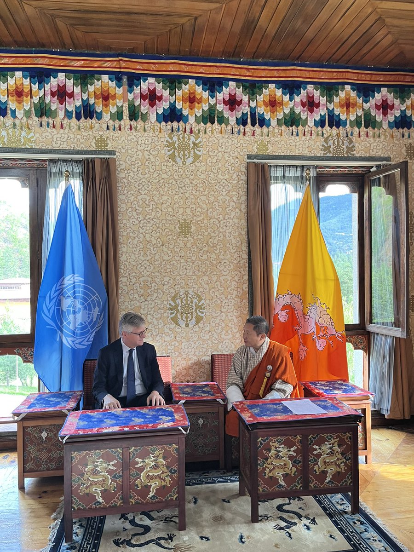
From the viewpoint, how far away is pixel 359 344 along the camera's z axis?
4.43m

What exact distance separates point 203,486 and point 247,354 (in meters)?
1.00

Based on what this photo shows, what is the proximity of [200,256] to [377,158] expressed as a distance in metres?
1.99

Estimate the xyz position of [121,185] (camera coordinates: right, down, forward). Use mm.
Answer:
(-771, -816, 3928)

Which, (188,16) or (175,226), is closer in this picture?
(188,16)

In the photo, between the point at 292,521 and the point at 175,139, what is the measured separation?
318 centimetres

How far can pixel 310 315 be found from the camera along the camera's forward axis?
400 cm

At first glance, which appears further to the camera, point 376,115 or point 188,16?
point 376,115

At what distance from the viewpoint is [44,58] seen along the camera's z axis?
3805mm

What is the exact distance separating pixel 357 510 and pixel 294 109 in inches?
134

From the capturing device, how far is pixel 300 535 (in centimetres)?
252

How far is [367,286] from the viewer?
4332mm

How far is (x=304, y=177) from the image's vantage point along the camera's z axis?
4.23 m

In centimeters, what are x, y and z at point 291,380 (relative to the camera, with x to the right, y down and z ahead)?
(62, 77, 322)

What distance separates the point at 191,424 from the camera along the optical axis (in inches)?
131

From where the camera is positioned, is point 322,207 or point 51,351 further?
point 322,207

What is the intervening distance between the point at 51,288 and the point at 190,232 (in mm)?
1315

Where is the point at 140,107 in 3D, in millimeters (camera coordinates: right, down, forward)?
(-610, -1537, 3965)

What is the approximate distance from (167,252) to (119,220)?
521mm

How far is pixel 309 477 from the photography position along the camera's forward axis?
266 cm

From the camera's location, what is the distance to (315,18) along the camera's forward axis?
3344 millimetres
